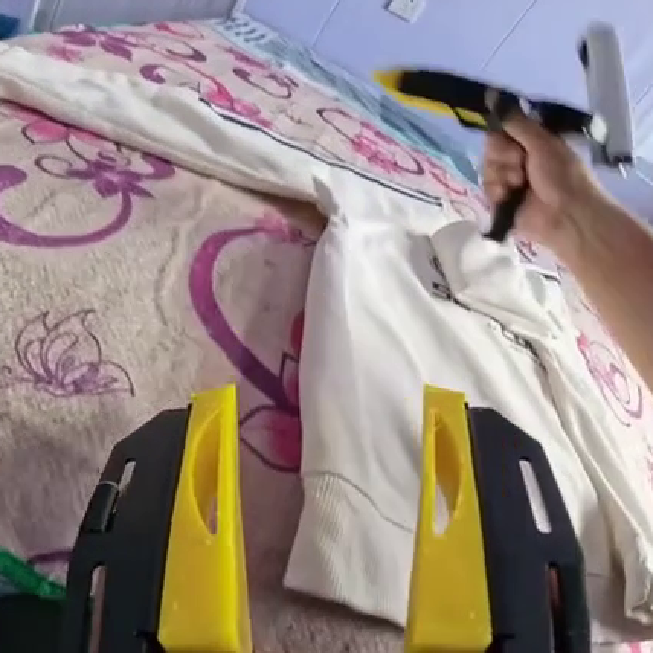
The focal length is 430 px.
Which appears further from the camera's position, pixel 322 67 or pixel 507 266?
pixel 322 67

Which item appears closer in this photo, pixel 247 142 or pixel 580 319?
pixel 247 142

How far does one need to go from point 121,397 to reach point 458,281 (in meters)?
0.492

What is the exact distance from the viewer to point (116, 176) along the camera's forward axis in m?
0.387

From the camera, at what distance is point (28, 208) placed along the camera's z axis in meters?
0.293

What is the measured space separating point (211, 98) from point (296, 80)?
0.517m

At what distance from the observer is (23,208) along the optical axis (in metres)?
0.290

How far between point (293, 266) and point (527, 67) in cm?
173.7

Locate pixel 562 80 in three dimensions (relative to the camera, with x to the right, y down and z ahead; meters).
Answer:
(0.982, -1.084, 1.521)

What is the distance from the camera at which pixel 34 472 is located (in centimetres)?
19.3

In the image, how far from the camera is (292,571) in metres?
0.205

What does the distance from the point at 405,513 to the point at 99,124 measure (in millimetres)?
505

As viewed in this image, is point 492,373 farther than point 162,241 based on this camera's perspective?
Yes

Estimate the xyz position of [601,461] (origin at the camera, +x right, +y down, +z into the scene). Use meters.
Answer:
(0.359, 0.165, 0.467)

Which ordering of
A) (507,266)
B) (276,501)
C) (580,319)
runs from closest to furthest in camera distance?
(276,501) < (507,266) < (580,319)

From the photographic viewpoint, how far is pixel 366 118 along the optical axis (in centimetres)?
117.1

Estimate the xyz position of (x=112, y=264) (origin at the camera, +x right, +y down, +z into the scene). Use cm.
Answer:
(-16.1, -5.0, 30.2)

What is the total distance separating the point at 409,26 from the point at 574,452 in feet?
5.756

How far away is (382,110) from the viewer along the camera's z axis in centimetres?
140.9

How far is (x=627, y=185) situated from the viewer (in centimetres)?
171.6

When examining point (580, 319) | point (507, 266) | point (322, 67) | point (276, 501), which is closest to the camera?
point (276, 501)

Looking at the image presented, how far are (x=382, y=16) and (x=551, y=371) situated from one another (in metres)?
1.633

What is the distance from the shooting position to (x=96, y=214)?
0.331 meters
